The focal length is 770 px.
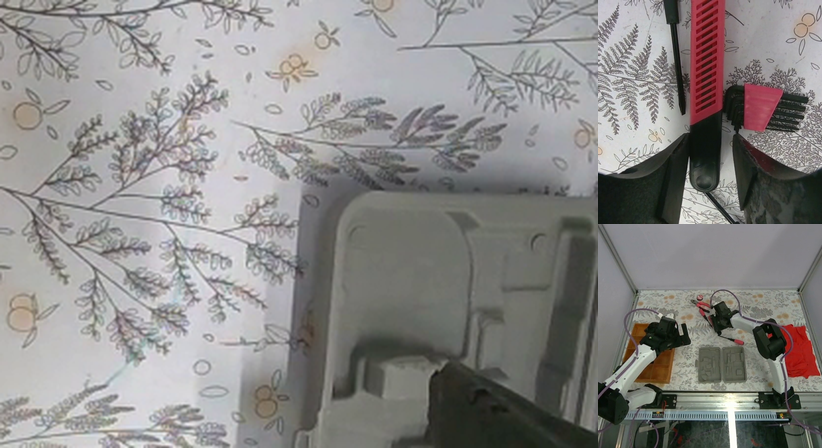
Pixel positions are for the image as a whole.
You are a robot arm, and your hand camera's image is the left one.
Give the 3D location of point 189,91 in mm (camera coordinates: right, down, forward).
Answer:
(-38, -46, 267)

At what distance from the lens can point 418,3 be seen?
29.5 cm

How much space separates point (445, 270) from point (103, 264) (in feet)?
0.448

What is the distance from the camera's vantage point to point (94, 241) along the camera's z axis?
0.261 m

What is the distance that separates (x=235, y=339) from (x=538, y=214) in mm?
123

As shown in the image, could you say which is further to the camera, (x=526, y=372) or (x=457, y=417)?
(x=526, y=372)

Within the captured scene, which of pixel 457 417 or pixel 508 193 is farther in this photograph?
pixel 508 193

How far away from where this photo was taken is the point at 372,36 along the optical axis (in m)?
0.290

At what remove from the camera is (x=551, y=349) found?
1.096ft

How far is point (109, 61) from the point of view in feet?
0.836

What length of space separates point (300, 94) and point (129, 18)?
0.218 ft

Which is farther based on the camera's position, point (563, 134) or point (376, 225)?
point (563, 134)

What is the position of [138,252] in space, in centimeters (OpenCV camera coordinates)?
(-5.7, 1.0, 26.7)

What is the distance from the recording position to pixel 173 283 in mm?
274

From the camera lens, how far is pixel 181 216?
272 millimetres

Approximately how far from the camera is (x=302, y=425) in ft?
0.993

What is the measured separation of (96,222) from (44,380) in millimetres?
59
